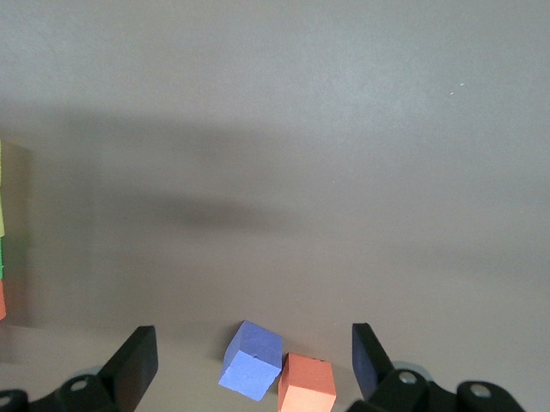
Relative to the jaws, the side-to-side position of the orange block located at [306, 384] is 2.0 in to the right.
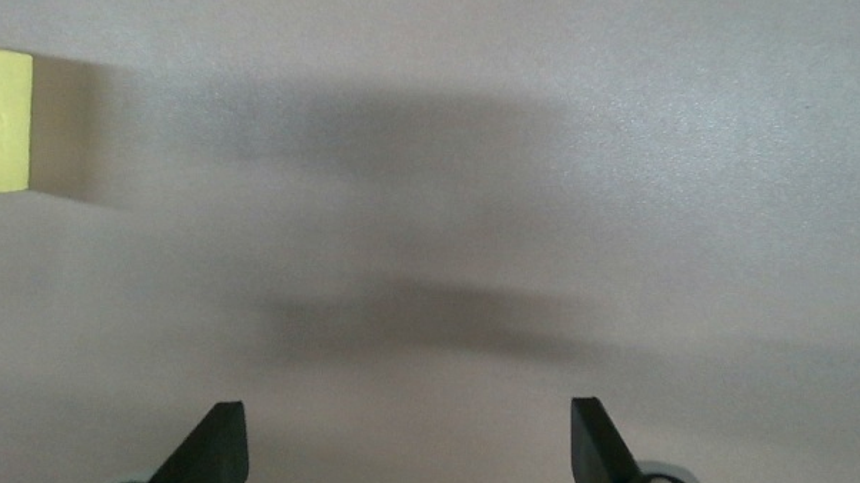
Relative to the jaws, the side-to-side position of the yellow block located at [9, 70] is 7.2 in to the left.
